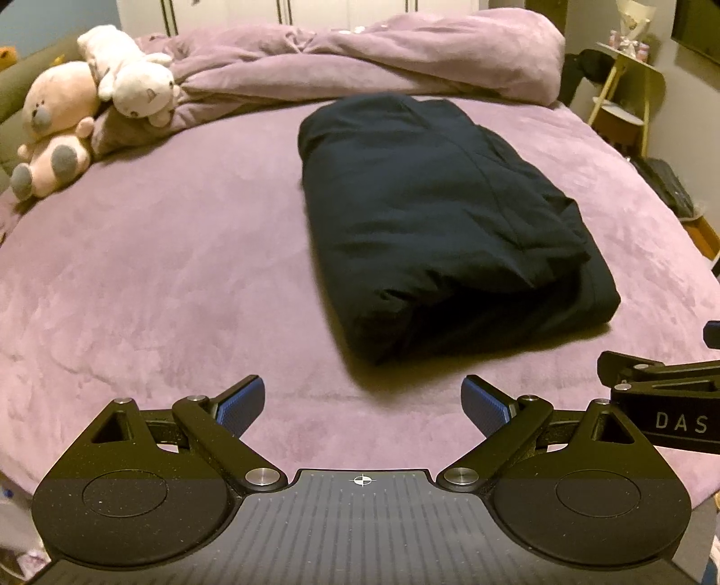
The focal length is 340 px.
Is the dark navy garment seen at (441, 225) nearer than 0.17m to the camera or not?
No
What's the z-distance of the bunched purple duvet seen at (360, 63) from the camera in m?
0.647
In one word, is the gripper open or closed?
Open
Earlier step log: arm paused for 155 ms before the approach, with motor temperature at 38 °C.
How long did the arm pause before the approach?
The arm paused for 155 ms.
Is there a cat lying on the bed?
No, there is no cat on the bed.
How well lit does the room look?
Fairly bright and evenly lit
